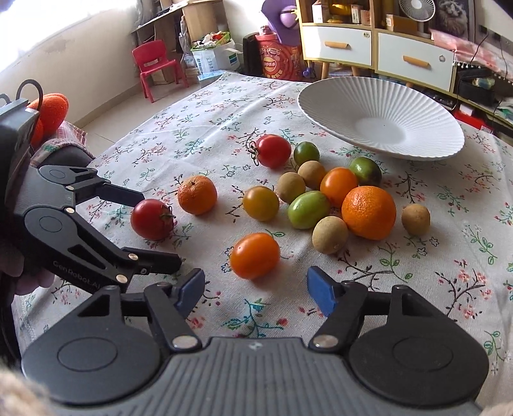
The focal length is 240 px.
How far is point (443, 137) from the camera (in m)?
0.20
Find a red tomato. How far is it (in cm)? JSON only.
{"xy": [152, 218], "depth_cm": 18.7}
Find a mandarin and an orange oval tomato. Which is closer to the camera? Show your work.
Mandarin: pixel (197, 195), depth ≈ 20.3 cm
Orange oval tomato: pixel (254, 255), depth ≈ 15.4 cm
Comparison: 15.4 < 20.3
Closer to the camera: orange oval tomato
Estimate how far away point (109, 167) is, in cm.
32.7
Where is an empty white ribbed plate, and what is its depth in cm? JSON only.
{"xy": [426, 105], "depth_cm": 23.9}
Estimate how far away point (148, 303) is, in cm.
7.8
